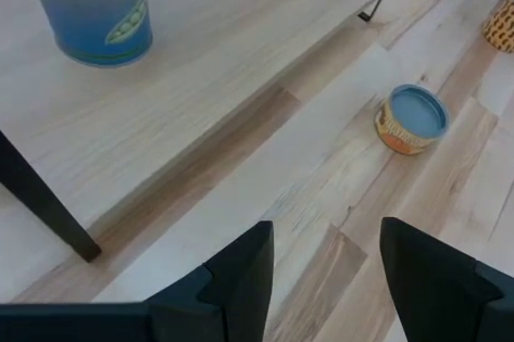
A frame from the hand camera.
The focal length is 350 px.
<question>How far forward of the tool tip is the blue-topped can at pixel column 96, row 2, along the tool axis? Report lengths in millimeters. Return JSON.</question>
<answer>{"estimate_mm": 137}</answer>
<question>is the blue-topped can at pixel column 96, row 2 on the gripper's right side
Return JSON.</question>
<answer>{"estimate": false}</answer>
